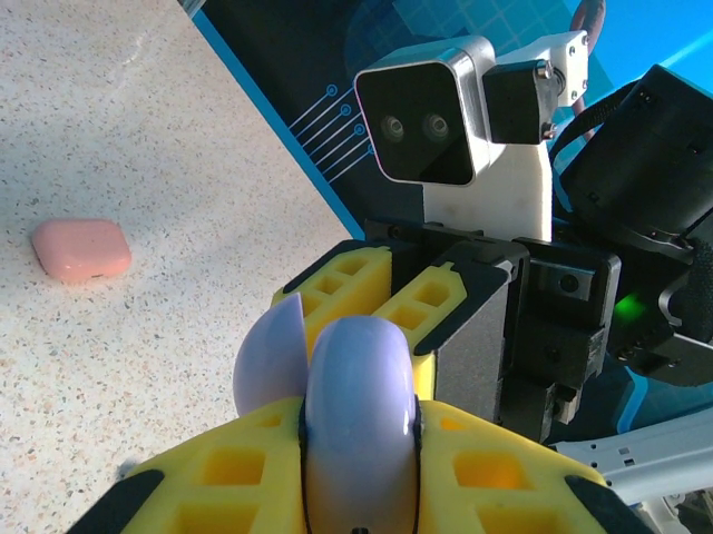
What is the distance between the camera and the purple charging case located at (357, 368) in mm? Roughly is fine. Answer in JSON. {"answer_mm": 74}
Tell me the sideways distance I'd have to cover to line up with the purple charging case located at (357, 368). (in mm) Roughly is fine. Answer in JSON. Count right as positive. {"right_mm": -1}
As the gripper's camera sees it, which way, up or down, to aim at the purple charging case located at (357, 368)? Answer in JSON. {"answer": "up"}
